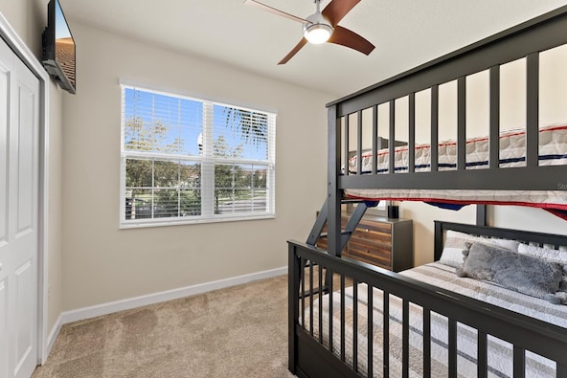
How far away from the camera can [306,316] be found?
1.88m

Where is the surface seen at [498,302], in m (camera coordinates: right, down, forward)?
(1.45, 0.77, 1.79)

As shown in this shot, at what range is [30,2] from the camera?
166 centimetres

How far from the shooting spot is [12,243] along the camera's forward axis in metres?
1.48

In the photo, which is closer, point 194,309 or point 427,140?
point 194,309

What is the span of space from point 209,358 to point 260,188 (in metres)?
2.07

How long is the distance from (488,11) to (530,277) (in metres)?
2.15

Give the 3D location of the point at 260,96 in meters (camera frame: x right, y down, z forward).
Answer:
(-0.30, -1.22, 3.45)

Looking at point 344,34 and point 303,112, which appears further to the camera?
point 303,112

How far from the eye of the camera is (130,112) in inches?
106

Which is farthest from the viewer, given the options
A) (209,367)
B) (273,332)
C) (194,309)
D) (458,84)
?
(194,309)

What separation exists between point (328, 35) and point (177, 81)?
1803 millimetres

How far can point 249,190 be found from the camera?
11.3 ft

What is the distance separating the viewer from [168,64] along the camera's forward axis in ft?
9.31

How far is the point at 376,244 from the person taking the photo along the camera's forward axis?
3.27m

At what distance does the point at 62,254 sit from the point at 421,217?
3.85 m

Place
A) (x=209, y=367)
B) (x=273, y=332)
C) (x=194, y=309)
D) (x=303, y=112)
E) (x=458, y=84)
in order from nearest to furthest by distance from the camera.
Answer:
(x=458, y=84)
(x=209, y=367)
(x=273, y=332)
(x=194, y=309)
(x=303, y=112)

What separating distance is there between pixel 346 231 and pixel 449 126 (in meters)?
2.25

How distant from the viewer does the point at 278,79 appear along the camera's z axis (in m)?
3.57

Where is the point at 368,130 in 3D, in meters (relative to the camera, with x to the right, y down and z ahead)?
(1.31, -0.91, 4.06)

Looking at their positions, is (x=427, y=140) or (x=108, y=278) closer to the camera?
(x=108, y=278)

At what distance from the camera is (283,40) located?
2652 mm

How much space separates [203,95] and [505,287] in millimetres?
3343
